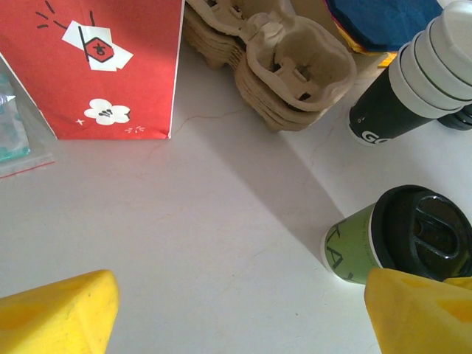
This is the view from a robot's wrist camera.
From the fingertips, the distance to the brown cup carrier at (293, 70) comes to 29 cm.
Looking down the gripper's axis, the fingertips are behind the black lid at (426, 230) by 11 cm.
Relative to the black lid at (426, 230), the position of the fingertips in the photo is lower.
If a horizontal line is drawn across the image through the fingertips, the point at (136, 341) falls below it.
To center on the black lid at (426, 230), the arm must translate right.
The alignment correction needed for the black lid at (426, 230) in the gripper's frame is 14 cm to the right and 6 cm down.
